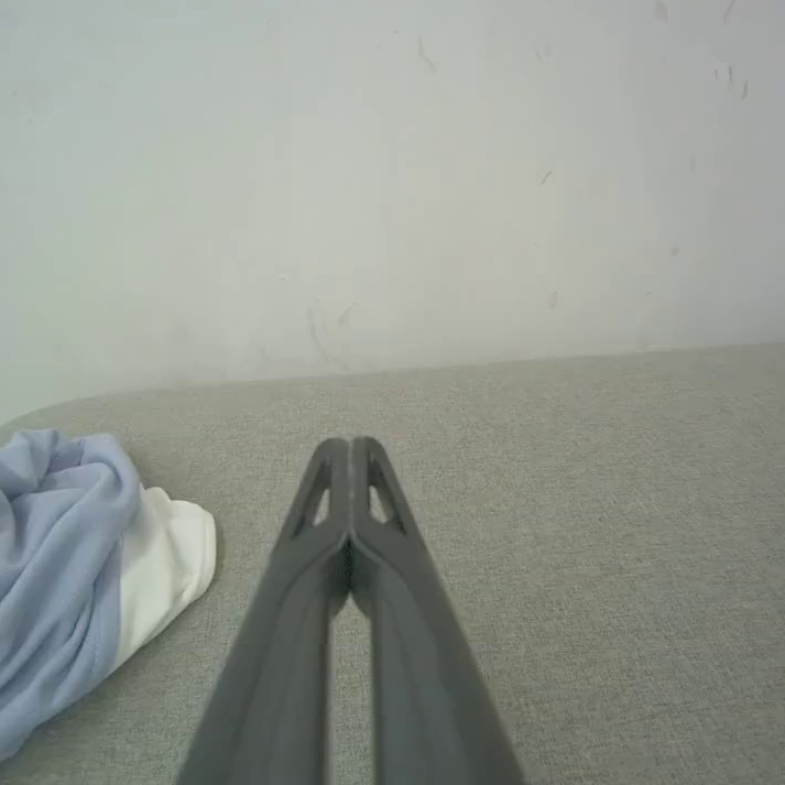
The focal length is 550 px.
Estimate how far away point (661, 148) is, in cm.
51.8
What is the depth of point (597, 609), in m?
0.25
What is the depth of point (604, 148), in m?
0.51
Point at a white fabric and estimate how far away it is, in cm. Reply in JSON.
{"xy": [167, 541], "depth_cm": 28.2}
